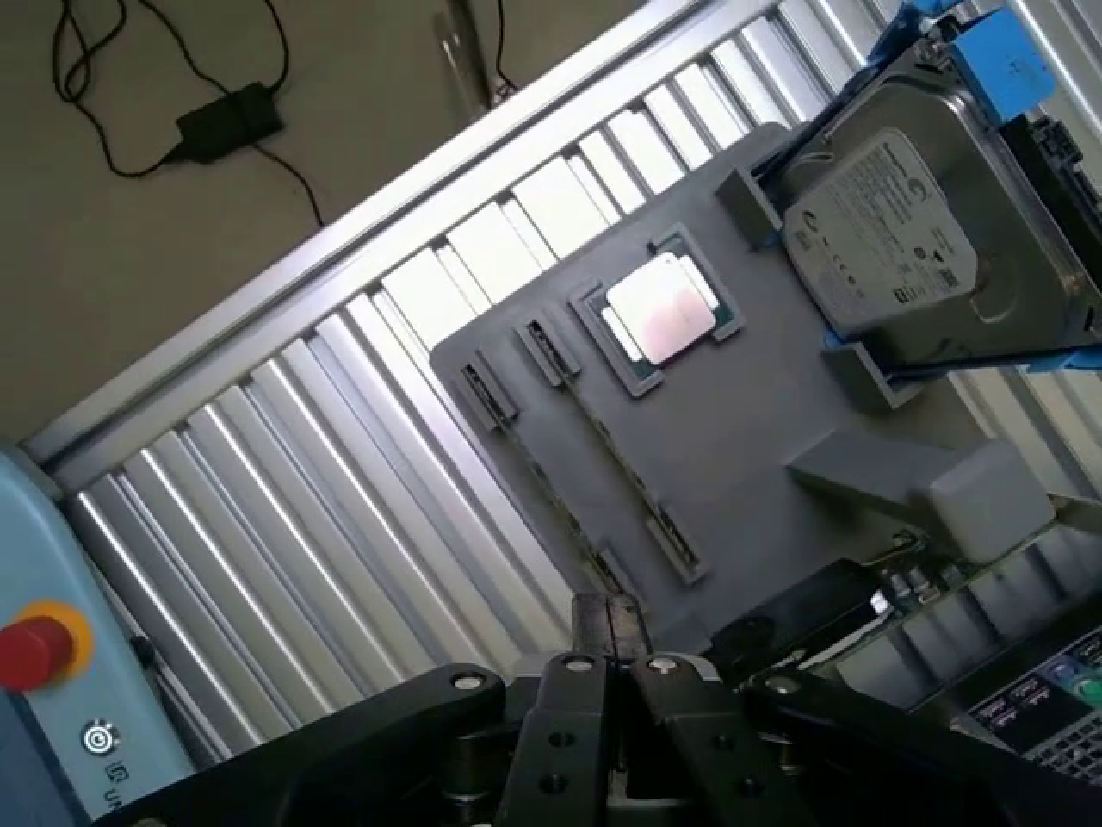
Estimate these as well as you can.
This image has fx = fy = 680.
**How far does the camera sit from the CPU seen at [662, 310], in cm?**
31.5 centimeters, roughly.

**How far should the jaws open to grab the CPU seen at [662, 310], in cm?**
5.0 centimeters

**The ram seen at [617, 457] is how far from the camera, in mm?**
It's roughly 328 millimeters from the lens.

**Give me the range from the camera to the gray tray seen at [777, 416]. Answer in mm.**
I'd estimate 329 millimeters.

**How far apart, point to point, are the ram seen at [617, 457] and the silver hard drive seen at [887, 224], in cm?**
Around 15.2 centimeters, point to point.

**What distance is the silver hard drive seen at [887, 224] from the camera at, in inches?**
Estimated at 9.4 inches.

